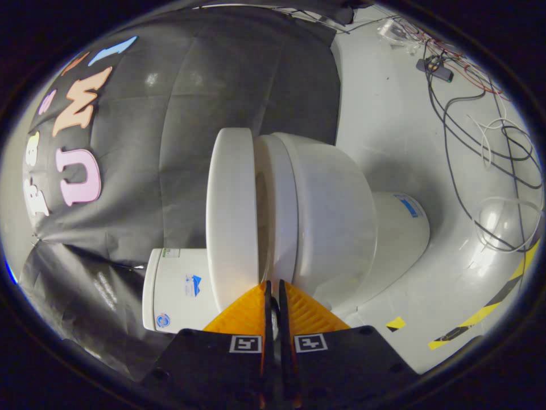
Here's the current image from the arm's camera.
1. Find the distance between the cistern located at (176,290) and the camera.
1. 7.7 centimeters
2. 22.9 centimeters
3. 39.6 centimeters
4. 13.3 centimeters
3.
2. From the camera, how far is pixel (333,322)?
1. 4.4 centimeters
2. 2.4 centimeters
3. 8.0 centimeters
3.
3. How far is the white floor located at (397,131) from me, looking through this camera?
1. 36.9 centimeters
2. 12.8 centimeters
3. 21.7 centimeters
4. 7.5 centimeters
1.
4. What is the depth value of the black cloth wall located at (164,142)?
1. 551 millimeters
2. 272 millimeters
1.
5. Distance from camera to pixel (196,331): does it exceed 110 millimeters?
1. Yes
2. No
2.
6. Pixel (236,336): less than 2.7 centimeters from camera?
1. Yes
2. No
2.
